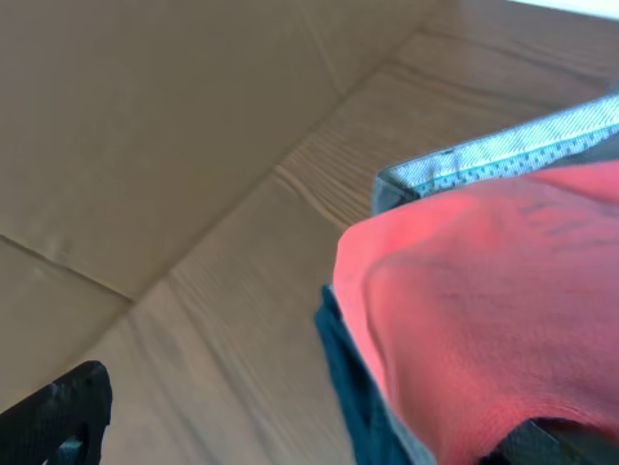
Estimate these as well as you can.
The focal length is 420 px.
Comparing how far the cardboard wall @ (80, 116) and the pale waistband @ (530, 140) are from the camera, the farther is the cardboard wall.
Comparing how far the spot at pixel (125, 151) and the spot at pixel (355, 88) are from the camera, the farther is the spot at pixel (355, 88).
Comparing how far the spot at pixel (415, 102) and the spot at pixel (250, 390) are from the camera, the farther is the spot at pixel (415, 102).
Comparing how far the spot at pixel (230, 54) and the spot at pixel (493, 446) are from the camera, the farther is the spot at pixel (230, 54).
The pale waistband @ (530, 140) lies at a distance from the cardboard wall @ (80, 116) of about 373 mm.
